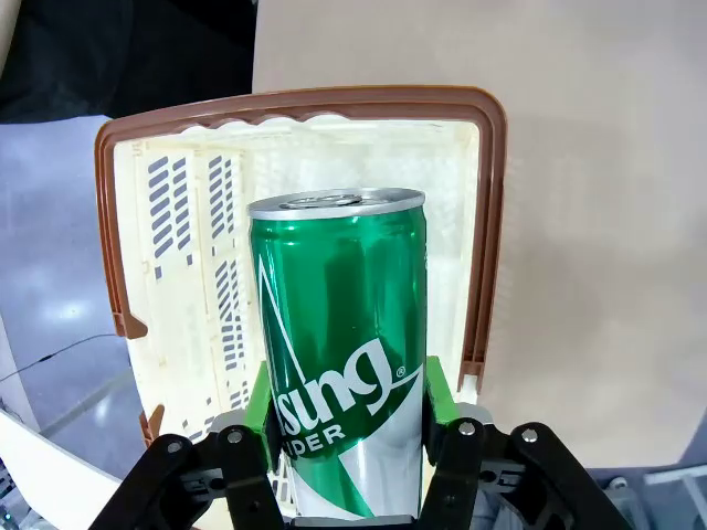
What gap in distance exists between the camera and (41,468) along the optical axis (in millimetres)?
834

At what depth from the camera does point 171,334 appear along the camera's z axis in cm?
31.5

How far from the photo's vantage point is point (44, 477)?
85.0 centimetres

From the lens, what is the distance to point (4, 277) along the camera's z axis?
6.001ft

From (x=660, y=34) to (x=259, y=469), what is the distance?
1.583 feet

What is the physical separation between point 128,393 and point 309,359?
2212mm

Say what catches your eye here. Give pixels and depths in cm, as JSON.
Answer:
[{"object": "green can", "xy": [337, 352], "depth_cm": 10.1}]

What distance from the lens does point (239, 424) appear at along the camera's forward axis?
0.107 metres

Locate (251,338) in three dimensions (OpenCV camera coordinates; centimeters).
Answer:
(-12.0, 8.0, 46.7)

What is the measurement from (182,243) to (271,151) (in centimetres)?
14.4

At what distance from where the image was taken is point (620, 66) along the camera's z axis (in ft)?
0.961

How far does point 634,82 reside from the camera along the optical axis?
11.52 inches

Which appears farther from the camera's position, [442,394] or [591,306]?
[591,306]

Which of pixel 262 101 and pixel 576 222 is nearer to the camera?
pixel 262 101

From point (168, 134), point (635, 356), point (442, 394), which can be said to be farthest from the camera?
point (635, 356)

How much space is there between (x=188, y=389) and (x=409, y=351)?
29.8cm

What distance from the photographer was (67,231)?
1.666 m

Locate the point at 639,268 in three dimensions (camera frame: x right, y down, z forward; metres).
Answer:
(0.297, -0.003, 0.339)
